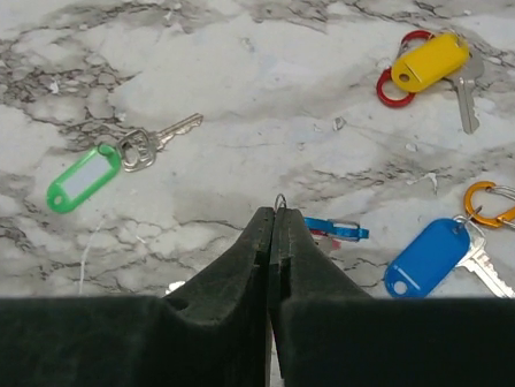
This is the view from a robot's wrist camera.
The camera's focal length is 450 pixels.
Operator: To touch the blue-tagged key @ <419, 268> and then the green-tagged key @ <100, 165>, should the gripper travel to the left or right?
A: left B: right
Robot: A: left
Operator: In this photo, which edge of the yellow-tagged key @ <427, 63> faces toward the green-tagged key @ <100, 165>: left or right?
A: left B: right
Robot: A: left
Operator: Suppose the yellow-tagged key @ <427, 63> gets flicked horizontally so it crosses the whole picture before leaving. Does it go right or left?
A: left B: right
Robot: A: left
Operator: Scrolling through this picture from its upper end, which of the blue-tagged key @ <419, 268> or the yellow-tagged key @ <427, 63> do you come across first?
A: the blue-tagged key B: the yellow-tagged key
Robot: B: the yellow-tagged key
